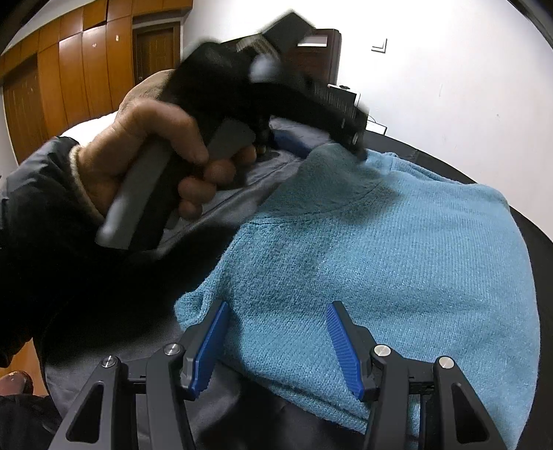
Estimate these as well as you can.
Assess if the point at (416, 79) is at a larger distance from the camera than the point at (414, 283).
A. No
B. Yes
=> B. Yes
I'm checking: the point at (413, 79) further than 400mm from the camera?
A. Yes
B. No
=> A. Yes
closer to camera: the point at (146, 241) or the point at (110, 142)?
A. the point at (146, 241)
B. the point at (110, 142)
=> B. the point at (110, 142)
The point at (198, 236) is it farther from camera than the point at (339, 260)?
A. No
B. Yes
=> B. Yes
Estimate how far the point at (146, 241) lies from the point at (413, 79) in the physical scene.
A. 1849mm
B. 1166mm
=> B. 1166mm
